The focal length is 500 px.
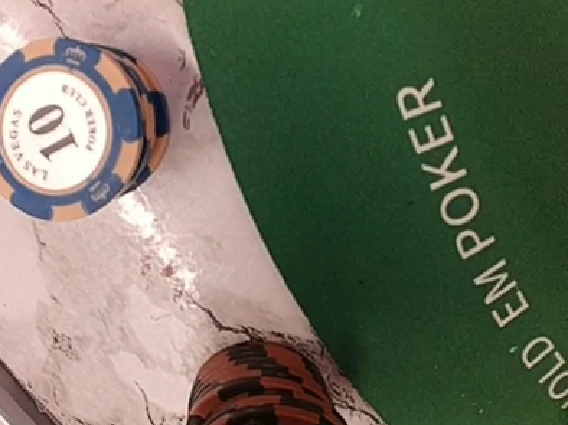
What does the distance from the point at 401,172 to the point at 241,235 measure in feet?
0.141

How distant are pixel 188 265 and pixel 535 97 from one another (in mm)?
100

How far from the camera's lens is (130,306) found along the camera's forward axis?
0.130 metres

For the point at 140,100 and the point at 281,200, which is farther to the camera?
the point at 281,200

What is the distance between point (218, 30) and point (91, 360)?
0.099 meters

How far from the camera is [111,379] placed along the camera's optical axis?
13.6 cm

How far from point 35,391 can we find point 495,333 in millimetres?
141

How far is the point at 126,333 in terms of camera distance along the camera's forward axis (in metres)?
0.132

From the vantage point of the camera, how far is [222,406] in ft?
0.354

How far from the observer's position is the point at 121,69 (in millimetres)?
96

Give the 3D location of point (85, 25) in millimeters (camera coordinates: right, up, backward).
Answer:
(-49, 48, -113)

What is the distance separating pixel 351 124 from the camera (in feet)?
0.382

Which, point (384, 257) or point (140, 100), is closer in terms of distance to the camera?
point (140, 100)

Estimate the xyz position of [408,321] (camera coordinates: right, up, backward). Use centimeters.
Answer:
(3.4, -2.9, -12.8)

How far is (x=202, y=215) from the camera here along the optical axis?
4.88 inches

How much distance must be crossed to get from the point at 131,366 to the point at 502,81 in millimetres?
127

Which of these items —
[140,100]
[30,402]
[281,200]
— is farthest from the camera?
[30,402]

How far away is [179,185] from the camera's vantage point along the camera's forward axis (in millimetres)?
122

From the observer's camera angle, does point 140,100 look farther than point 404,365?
No

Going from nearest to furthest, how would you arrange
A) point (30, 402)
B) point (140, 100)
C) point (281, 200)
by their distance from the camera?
point (140, 100)
point (281, 200)
point (30, 402)

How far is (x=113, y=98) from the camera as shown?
0.310ft

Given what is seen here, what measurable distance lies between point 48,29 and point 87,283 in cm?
6.9

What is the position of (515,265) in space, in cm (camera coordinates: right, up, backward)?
(6.3, -1.4, -12.5)
